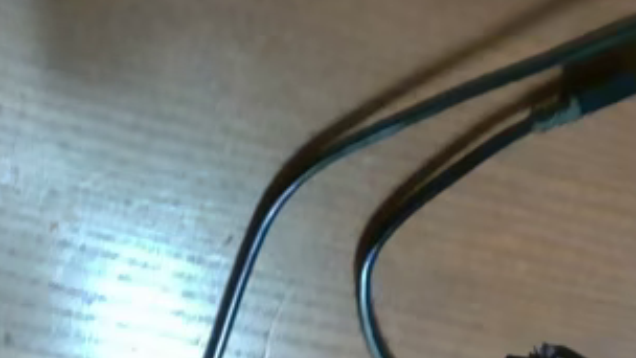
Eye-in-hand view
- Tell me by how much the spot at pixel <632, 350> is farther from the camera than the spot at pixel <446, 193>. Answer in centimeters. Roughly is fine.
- ~4 centimeters.
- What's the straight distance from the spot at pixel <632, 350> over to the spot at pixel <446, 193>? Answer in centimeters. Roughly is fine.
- ~9 centimeters.
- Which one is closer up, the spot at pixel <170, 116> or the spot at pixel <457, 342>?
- The spot at pixel <170, 116>.
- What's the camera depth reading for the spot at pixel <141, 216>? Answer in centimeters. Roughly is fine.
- ~17 centimeters.
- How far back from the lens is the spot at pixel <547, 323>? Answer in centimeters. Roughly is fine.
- ~22 centimeters.
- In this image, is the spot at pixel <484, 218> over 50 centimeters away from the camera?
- Nope.
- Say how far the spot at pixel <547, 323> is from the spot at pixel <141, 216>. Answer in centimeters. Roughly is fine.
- ~12 centimeters.
